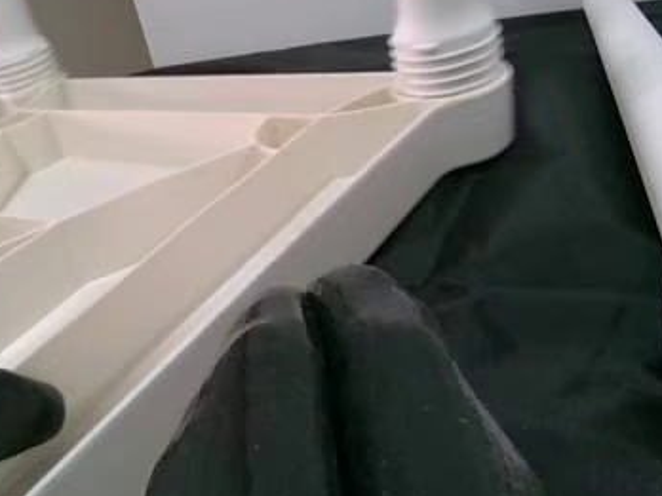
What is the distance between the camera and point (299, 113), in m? 0.390m.
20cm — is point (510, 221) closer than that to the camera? Nope.
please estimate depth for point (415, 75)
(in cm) 34.0cm.
